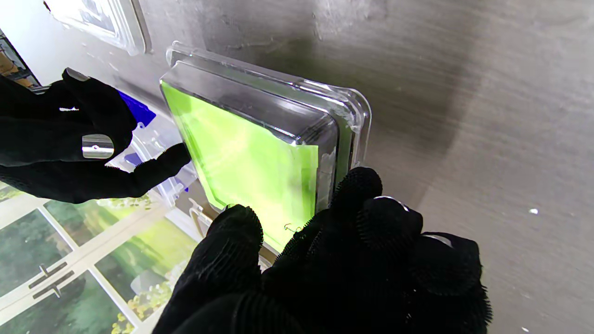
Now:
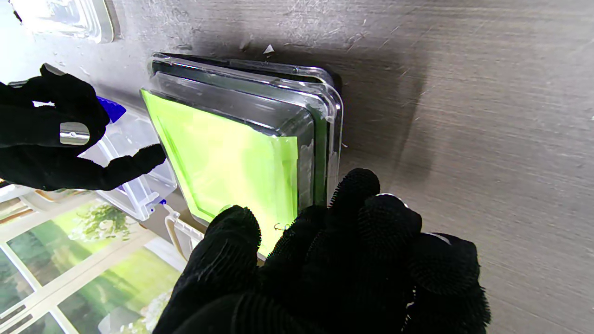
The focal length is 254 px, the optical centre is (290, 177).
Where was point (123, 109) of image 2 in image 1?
[153, 114]
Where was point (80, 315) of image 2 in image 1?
[114, 274]
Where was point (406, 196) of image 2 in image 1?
hidden
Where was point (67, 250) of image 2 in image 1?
[97, 215]
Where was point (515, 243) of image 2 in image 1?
hidden
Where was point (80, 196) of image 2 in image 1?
hidden
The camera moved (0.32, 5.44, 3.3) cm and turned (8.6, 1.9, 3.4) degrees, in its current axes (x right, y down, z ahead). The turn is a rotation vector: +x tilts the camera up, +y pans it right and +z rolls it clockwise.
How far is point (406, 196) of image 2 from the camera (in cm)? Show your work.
Same point in image 1: hidden, so can't triangulate
Estimated depth ≈ 17.3 cm
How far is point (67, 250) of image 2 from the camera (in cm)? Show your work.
Same point in image 1: (97, 215)
Lens distortion: small
With the camera's turn undone = (97, 215) rotated by (-8.6, -1.9, -3.4) degrees = (79, 269)
Disparity in y = 269 - 250 = 19 px
Pixels from centre = 269 - 177 = 92 px
Depth = (focal length × move down - pixels from centre × move ahead) / disparity = (254 × 5.44 - 92 × 3.3) / 19 = (1381.76 - 303.6) / 19 = 1078.16 / 19 = 56.7 cm
